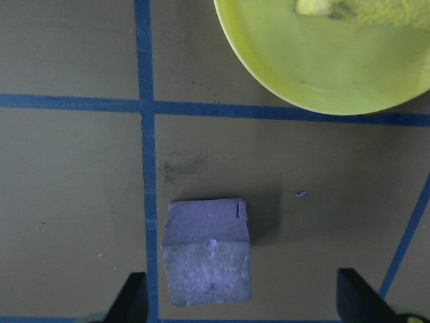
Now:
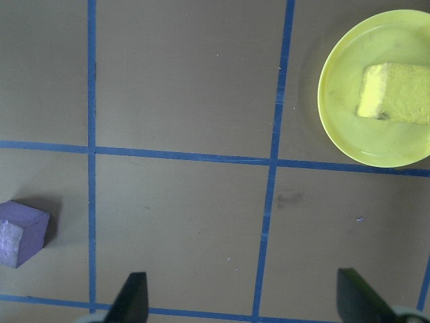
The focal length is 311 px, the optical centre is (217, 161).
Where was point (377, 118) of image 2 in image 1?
[330, 14]
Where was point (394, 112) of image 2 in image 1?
[365, 2]
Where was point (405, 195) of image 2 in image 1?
[375, 157]
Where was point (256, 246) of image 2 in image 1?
[140, 237]
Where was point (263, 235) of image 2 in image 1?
[148, 221]
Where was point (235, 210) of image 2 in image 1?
[95, 187]
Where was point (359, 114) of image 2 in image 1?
[299, 9]
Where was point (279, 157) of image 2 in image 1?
[156, 98]
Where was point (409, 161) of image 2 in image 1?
[390, 103]
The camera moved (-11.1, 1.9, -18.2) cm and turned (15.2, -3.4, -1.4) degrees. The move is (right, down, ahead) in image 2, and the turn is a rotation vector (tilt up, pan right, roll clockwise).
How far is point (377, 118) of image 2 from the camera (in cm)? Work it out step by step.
In image 1: (330, 14)
Lens distortion: small
With the camera's turn undone = (330, 14) rotated by (-15.2, 3.4, 1.4) degrees = (344, 106)
Shift in x = 344 − 377 = -33 px
Pixels from centre = 344 − 217 = 127 px
Depth = (focal length × move right − pixels from centre × move ahead) ÷ shift = (311 × (-11.1) − 127 × (-18.2)) ÷ (-33) = (-3452.1 − (-2311.4)) ÷ (-33) = -1140.7 ÷ (-33) = 34.6 cm
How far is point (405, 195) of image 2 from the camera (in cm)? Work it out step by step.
In image 1: (375, 157)
Lens distortion: small
With the camera's turn undone = (375, 157) rotated by (-15.2, 3.4, 1.4) degrees = (404, 247)
Shift in y = 247 − 195 = 52 px
Pixels from centre = 247 − 161 = 86 px
Depth = (focal length × move down − pixels from centre × move ahead) ÷ shift = (311 × 1.9 − 86 × (-18.2)) ÷ 52 = (590.9 − (-1565.2)) ÷ 52 = 2156.1 ÷ 52 = 41.5 cm
